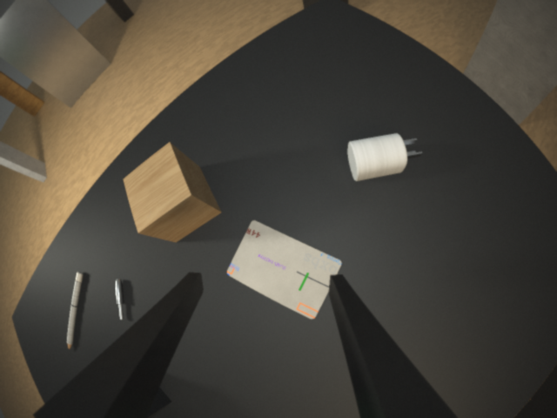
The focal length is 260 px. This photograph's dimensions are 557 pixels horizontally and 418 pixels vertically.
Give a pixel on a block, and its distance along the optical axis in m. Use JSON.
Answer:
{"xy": [170, 195], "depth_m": 0.186}

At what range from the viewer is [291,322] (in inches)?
7.84

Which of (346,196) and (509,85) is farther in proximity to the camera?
(509,85)

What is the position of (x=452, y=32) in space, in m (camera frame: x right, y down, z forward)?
(1.063, -1.079, 1.058)

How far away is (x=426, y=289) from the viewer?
18.2 cm

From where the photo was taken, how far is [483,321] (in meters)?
0.162

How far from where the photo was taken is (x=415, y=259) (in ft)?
0.625

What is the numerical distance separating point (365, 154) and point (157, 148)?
0.228 meters

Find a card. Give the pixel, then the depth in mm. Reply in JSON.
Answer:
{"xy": [284, 269], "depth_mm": 211}

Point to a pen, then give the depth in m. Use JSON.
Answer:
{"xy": [74, 308], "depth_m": 0.241}

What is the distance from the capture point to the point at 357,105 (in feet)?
0.769

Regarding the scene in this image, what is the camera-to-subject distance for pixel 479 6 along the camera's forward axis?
42.33 inches

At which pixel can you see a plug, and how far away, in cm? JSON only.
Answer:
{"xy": [379, 156], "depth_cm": 18.2}

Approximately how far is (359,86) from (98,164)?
1.624m

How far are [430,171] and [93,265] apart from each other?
0.384 metres

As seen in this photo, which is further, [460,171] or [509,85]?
[509,85]

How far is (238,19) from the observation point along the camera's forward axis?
1.387 m

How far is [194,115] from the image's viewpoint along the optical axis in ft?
0.894

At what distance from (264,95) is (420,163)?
0.174 metres

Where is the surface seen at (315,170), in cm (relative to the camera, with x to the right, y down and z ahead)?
(3.3, -3.5, 22.7)
